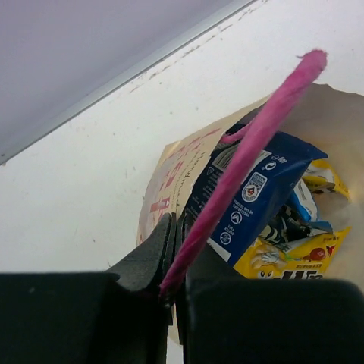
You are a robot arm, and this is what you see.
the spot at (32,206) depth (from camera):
0.531 metres
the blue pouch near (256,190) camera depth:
0.165 metres
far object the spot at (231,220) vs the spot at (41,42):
the spot at (41,42)
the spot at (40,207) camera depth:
0.526 metres
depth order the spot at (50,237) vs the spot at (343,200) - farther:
the spot at (50,237)
